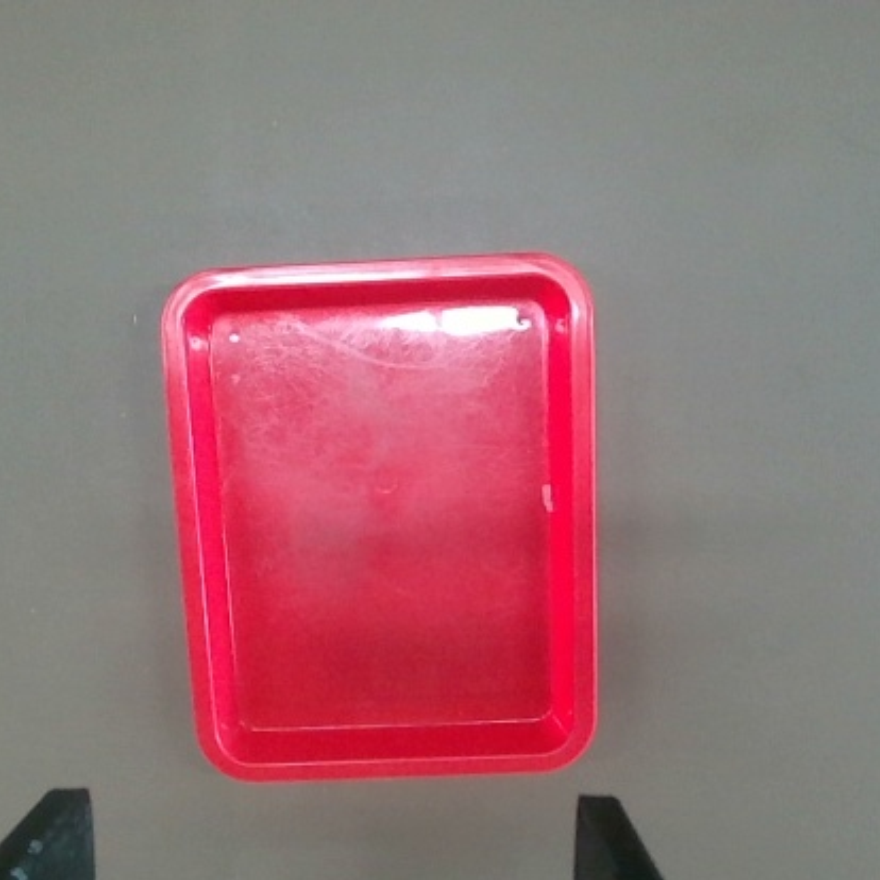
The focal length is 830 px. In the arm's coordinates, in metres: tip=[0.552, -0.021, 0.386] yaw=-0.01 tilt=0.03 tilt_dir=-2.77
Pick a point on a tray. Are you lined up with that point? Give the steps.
Tray: at (381, 534)
Spot straight below the gripper: (392, 528)
Gap right in the image ≈ -0.007 m
Gap up in the image ≈ -0.004 m
Image right, in the arm's axes = (cos(yaw), sin(yaw)) = (cos(-0.01), sin(-0.01)) = (1.000, -0.010)
Image up, in the arm's axes = (-sin(yaw), cos(yaw)) = (0.010, 1.000)
Move = gap right × image right + gap up × image up = -0.007 × (1.000, -0.010) + (-0.004) × (0.010, 1.000) = (-0.007, -0.004) m
Target = tip + move = (0.552, -0.021) + (-0.007, -0.004) = (0.545, -0.025) m
Distance to move = √((-0.007)² + (-0.004)²) = 0.008 m
Lined up (within 0.02 m)? 0.008 < 0.02, so yes
